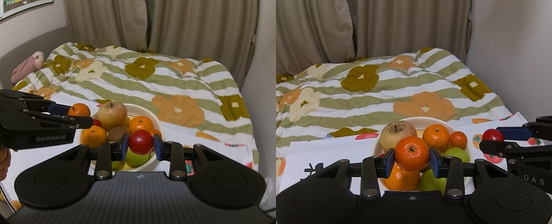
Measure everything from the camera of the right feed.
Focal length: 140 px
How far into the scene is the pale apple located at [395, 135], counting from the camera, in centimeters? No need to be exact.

That's 25 cm.

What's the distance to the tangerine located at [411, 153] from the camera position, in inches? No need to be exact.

It's 5 in away.

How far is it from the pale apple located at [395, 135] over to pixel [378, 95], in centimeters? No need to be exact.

Approximately 54 cm.

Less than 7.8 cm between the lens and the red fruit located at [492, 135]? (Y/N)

N

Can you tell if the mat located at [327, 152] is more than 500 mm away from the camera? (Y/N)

N

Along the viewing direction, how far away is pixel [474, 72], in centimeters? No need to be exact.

Its depth is about 124 cm.

